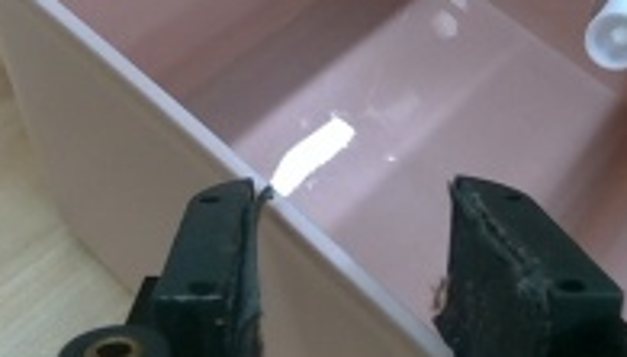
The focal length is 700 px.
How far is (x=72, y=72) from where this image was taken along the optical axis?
0.12 meters

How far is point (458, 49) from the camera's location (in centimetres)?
29.8

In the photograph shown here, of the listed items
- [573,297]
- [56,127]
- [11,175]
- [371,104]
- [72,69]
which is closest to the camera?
[573,297]

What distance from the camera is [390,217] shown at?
25.1 cm

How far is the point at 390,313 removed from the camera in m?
0.09

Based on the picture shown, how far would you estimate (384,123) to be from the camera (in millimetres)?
272

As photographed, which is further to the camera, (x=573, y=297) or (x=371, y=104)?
(x=371, y=104)

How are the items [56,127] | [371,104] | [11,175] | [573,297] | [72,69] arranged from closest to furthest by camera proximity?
[573,297], [72,69], [56,127], [11,175], [371,104]

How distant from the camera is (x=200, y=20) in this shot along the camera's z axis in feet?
0.78

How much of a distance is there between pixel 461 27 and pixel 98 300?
7.41 inches

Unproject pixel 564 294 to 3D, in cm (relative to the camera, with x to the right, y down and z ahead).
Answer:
(2.5, 1.1, 6.9)

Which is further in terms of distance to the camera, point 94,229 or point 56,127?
point 94,229

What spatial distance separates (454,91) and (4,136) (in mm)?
174

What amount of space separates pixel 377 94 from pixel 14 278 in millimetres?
149

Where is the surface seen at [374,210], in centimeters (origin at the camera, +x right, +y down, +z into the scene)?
(2.2, 1.2, 25.2)

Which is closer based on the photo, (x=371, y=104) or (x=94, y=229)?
(x=94, y=229)

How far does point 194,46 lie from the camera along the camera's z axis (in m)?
0.24

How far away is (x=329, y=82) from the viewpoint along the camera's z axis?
0.28 metres

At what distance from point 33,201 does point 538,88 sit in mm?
204

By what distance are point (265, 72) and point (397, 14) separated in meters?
0.07

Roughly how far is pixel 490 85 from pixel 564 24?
43mm

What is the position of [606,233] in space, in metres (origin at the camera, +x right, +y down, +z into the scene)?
(0.108, 0.020, 0.259)

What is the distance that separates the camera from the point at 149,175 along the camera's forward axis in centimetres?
13.5
